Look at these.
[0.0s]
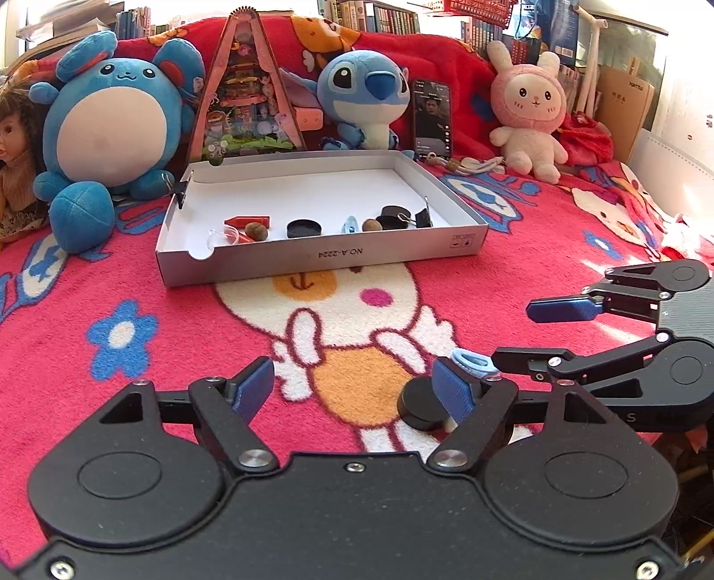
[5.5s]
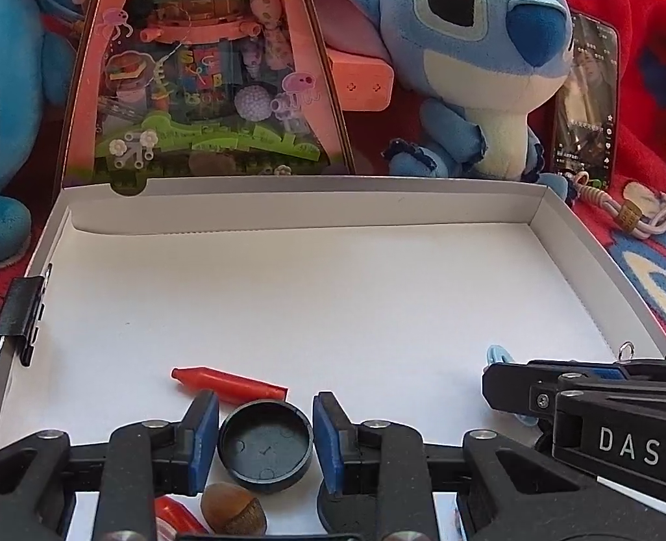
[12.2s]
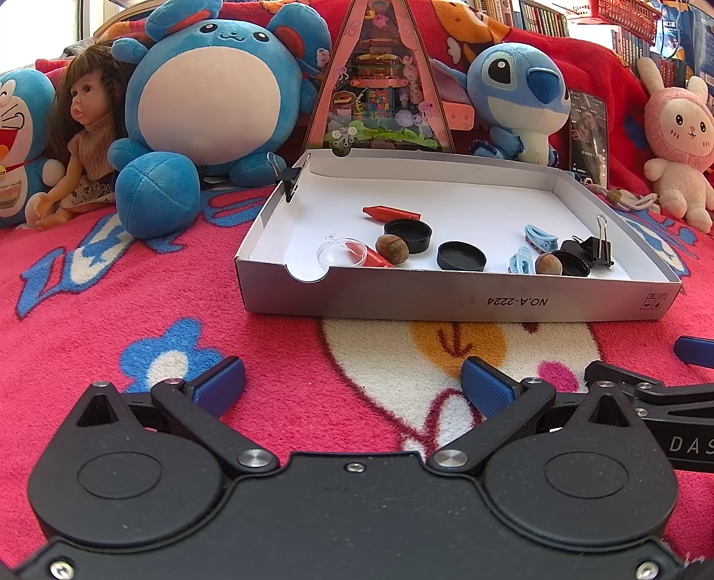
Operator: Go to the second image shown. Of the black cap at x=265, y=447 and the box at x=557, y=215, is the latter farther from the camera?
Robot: yep
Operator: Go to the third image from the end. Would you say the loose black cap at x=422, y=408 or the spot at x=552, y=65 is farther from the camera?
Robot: the spot at x=552, y=65
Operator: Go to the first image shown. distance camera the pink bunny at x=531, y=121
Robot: ~54.0 cm
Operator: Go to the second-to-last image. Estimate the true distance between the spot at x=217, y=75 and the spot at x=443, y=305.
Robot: ~17.0 cm
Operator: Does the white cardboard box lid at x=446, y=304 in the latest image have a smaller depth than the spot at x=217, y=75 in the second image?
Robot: yep
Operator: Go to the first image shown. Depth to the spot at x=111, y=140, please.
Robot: ~28.1 cm
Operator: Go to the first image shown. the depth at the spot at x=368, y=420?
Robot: ~17.7 cm
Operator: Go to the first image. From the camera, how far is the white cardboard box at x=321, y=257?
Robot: ~26.6 cm
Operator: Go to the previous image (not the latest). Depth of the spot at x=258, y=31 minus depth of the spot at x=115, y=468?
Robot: ~15.4 cm
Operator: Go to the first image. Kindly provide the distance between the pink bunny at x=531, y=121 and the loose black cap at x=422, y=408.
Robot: ~62.1 cm
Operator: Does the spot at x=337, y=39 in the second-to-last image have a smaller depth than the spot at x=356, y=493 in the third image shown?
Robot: nope
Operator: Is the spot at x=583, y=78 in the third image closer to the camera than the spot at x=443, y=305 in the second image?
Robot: nope
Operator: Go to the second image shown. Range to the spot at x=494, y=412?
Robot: ~20.0 cm
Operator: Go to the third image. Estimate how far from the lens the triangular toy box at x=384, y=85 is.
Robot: ~31.9 cm
